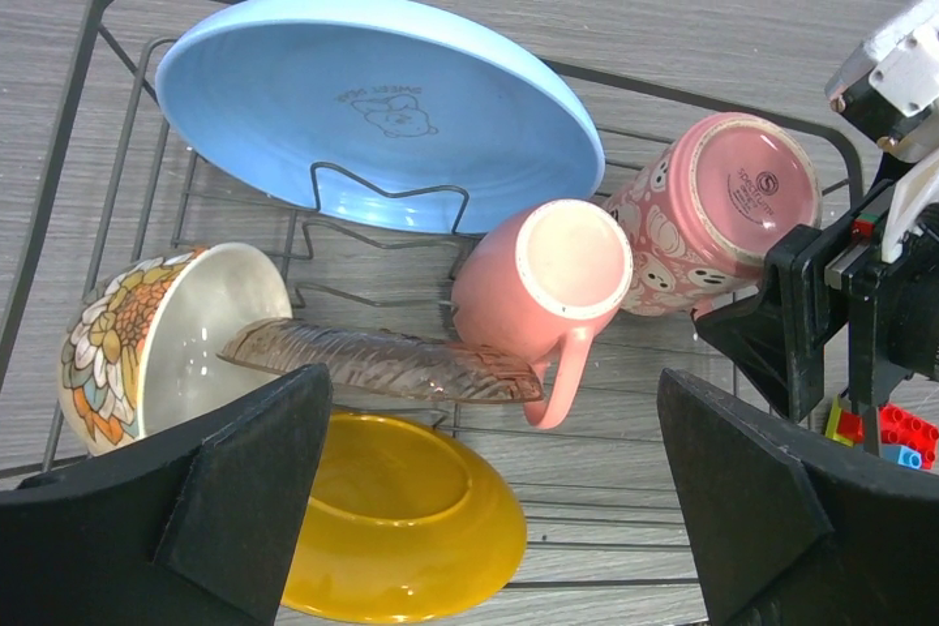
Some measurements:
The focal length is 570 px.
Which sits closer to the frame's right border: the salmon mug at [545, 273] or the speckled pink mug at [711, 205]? The speckled pink mug
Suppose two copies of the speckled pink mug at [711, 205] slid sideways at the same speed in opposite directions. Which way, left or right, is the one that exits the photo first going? Right
